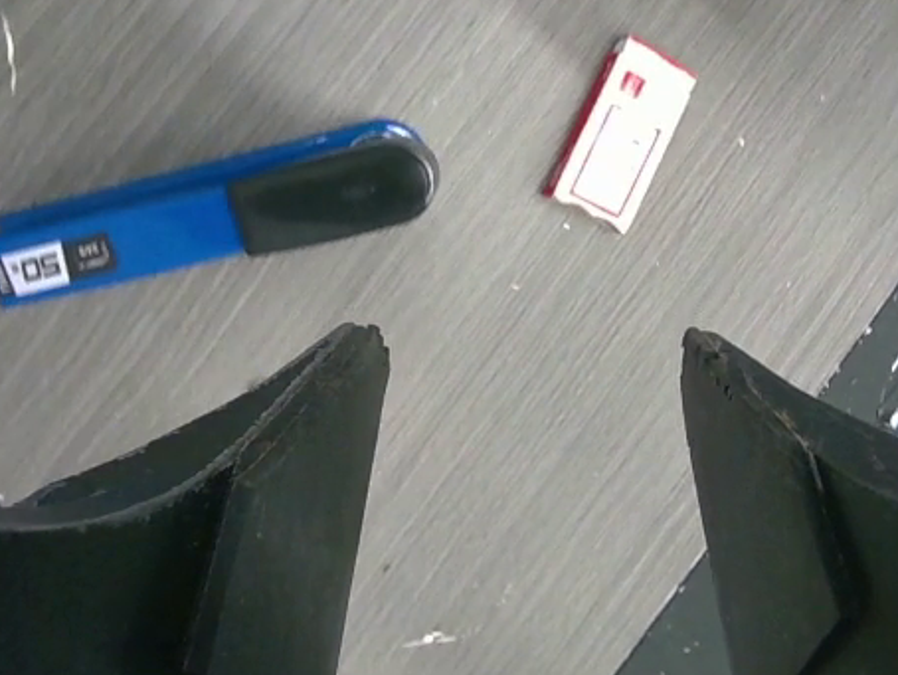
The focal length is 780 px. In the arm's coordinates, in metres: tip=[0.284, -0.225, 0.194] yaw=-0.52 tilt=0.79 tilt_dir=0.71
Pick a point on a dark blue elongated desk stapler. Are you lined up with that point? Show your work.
Dark blue elongated desk stapler: pixel (366, 177)
Where the gripper would land if it went straight down: (391, 232)
Error right in the picture ≈ -0.017 m
Error up in the picture ≈ 0.026 m
Picture right, in the arm's axes = (cos(yaw), sin(yaw)) = (cos(-0.52), sin(-0.52)) = (0.868, -0.497)
Picture up, in the arm's axes = (-sin(yaw), cos(yaw)) = (0.497, 0.868)
Move = error right × picture right + error up × picture up = -0.017 × (0.868, -0.497) + 0.026 × (0.497, 0.868) = (-0.002, 0.031) m
New position = tip + move = (0.284, -0.225) + (-0.002, 0.031) = (0.282, -0.194) m
Length of the move = √((-0.002)² + 0.031²) = 0.031 m
Lined up (within 0.02 m)? 0.031 ≥ 0.02, so no
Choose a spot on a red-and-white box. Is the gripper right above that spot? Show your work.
Red-and-white box: pixel (643, 92)
Where the gripper would land if it went straight down: (391, 232)
Error right in the picture ≈ 0.106 m
Error up in the picture ≈ 0.057 m
Picture right, in the arm's axes = (cos(yaw), sin(yaw)) = (cos(-0.52), sin(-0.52)) = (0.868, -0.497)
Picture up, in the arm's axes = (-sin(yaw), cos(yaw)) = (0.497, 0.868)
Move = error right × picture right + error up × picture up = 0.106 × (0.868, -0.497) + 0.057 × (0.497, 0.868) = (0.120, -0.003) m
New position = tip + move = (0.284, -0.225) + (0.120, -0.003) = (0.404, -0.228) m
Length of the move = √(0.120² + (-0.003)²) = 0.120 m
Lined up (within 0.02 m)? 0.120 ≥ 0.02, so no
